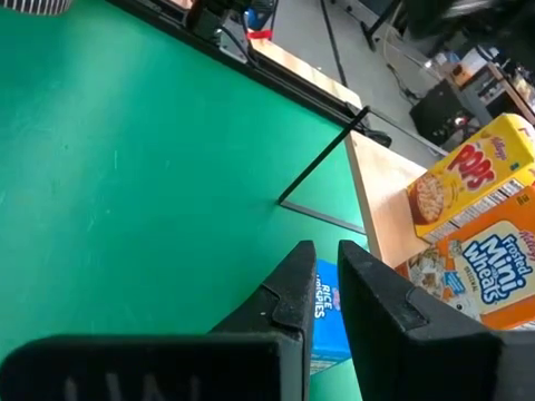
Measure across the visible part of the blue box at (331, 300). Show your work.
Actual size ≈ 7.6 cm
Opposite edges: (331, 262), (331, 365)
Size in pixels = 365 - 262 = 103 px
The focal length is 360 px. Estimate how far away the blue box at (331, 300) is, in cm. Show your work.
Depth = focal length · actual size / size in pixels = 360 · 7.6 / 103 = 26.6 cm
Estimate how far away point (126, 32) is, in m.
0.51
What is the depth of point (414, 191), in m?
0.38
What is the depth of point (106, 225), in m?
0.33
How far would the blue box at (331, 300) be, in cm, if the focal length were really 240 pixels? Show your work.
Depth = focal length · actual size / size in pixels = 240 · 7.6 / 103 = 17.7 cm
